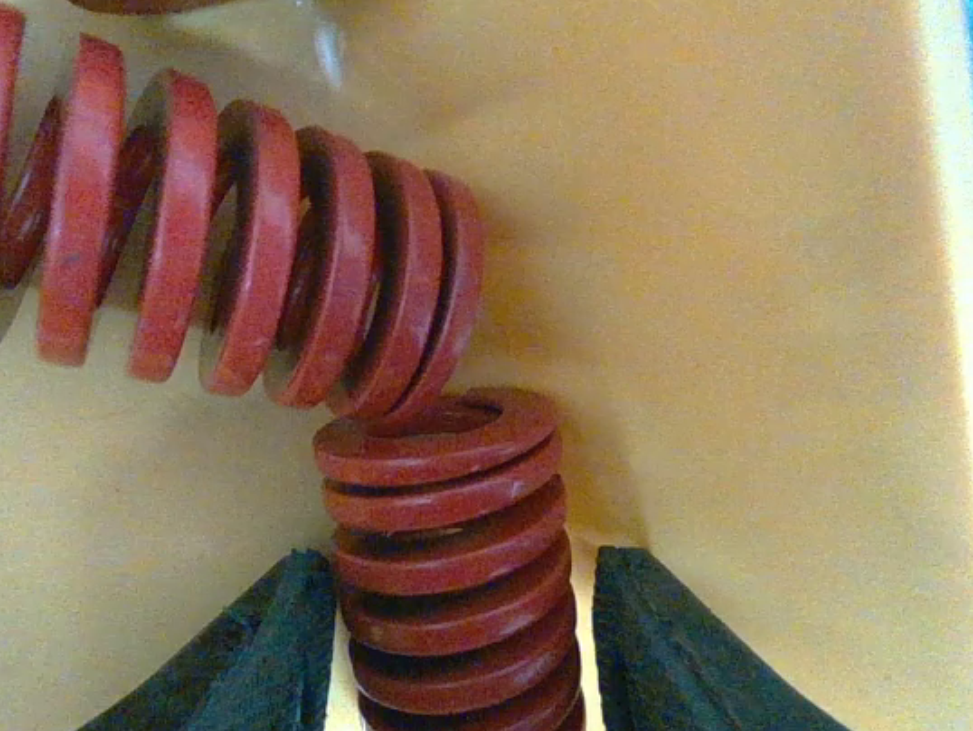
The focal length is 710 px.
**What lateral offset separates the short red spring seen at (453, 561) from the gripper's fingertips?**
left 0.2 cm

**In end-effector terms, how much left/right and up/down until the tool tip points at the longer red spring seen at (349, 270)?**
left 1.2 cm and up 5.1 cm

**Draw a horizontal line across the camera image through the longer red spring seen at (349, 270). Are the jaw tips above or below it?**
below

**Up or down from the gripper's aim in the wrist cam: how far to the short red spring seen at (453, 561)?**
up 1.8 cm

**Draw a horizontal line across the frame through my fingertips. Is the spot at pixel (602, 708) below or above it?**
below

